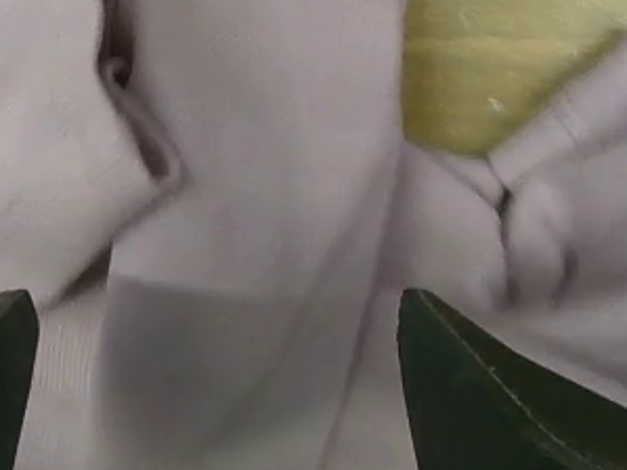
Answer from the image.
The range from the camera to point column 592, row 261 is 19 cm.
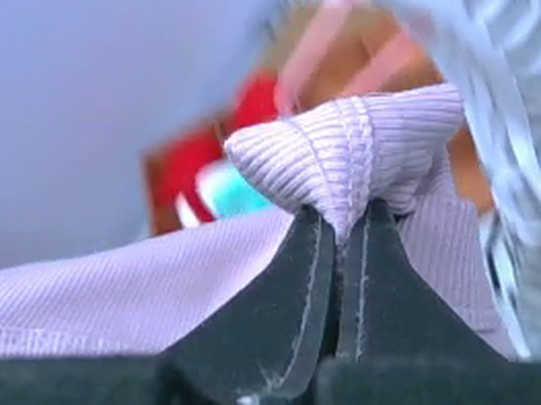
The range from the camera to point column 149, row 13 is 85 cm.
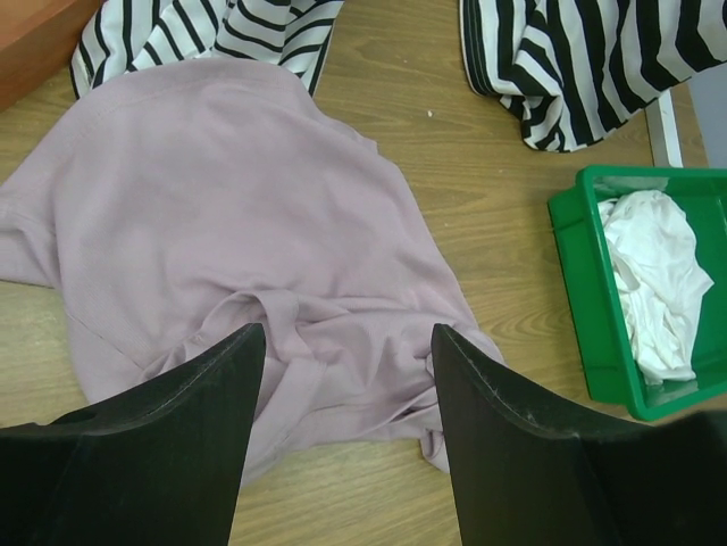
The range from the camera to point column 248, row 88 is 32 cm.
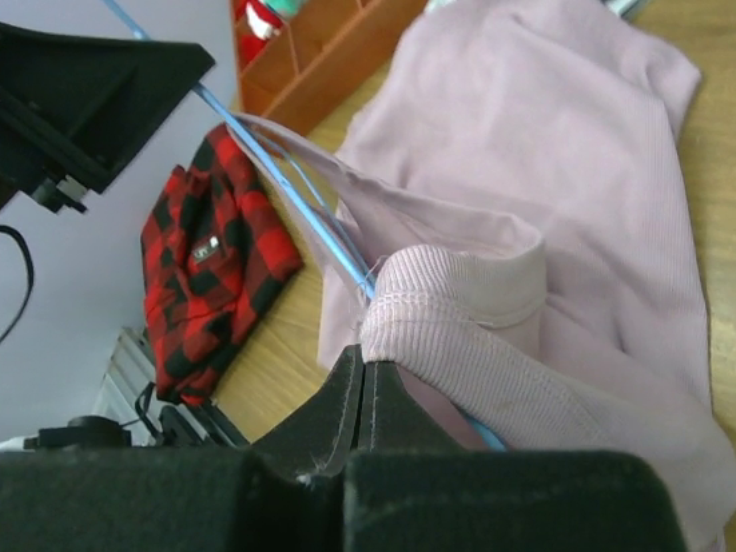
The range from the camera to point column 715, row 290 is 25 cm.
